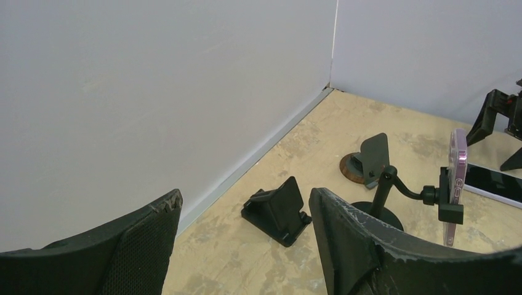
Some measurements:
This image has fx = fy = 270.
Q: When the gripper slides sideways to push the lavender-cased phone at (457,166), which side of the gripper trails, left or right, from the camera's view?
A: Left
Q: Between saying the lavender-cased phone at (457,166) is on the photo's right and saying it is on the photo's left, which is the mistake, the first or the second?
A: The second
